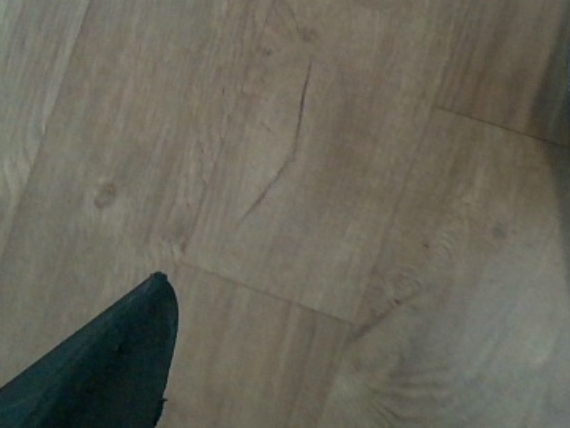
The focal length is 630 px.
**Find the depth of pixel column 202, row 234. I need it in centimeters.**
37.8cm.

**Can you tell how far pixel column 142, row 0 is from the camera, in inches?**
14.7in.

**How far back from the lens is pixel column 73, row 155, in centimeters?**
39.2cm.

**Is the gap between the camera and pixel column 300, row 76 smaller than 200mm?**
No.

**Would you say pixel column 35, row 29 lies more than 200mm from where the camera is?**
Yes.

